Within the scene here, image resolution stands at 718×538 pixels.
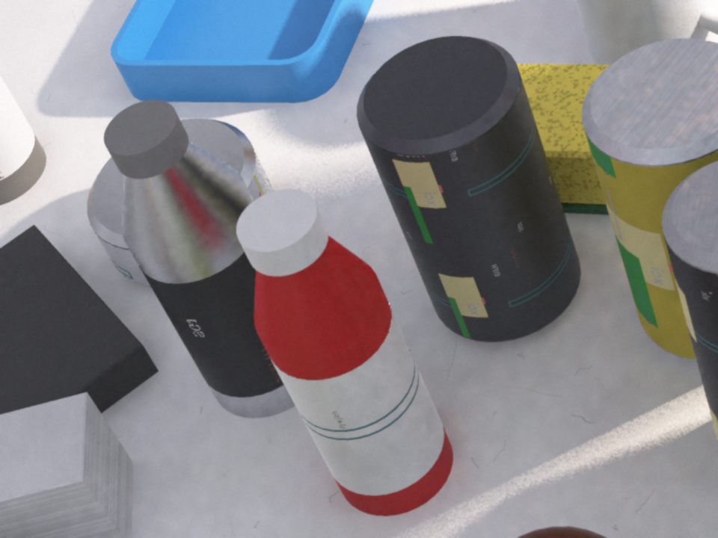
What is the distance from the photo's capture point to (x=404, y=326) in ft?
2.592

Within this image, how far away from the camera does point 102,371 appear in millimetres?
798

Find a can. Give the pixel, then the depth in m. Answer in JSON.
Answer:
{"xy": [471, 186], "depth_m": 0.696}

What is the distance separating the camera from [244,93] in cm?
92.0

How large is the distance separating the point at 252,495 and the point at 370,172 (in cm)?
18.5

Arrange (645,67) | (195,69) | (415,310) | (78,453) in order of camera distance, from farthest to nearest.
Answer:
(195,69) → (415,310) → (78,453) → (645,67)

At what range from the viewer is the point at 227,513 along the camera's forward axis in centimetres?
75.0

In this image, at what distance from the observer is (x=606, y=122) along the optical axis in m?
0.659

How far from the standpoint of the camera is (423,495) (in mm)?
720

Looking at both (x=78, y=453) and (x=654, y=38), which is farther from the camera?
(x=654, y=38)

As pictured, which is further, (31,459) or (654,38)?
(654,38)

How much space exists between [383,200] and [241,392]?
0.131 m

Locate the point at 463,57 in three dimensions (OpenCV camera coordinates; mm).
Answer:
(41, -83, 708)

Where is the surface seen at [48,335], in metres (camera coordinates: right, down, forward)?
(-0.141, 0.030, 0.824)

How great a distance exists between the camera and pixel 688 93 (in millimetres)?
657

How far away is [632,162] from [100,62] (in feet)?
1.381

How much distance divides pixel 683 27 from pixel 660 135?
194 mm

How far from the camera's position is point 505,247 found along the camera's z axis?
72.3cm
